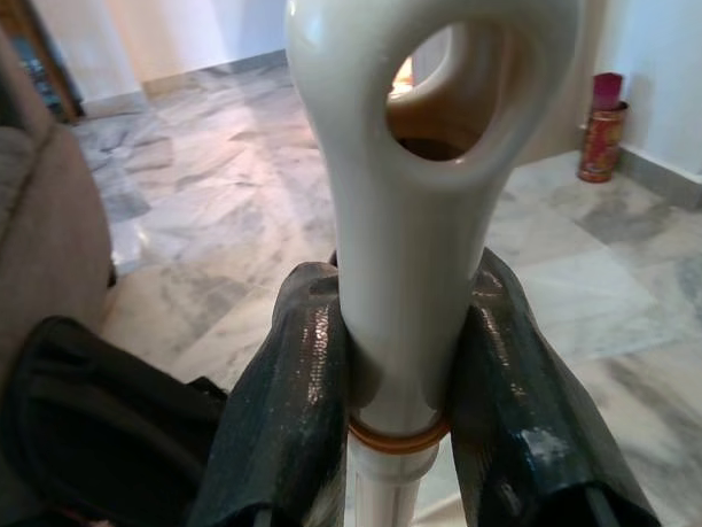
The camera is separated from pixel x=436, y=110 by 65mm.
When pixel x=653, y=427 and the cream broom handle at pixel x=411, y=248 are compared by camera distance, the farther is pixel x=653, y=427.
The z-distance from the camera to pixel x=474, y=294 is 74mm.
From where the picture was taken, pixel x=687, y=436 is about 841mm away.
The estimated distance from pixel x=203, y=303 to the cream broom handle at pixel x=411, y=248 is 1292mm.
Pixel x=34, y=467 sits 628mm from the camera.
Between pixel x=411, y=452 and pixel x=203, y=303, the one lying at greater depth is pixel x=203, y=303.
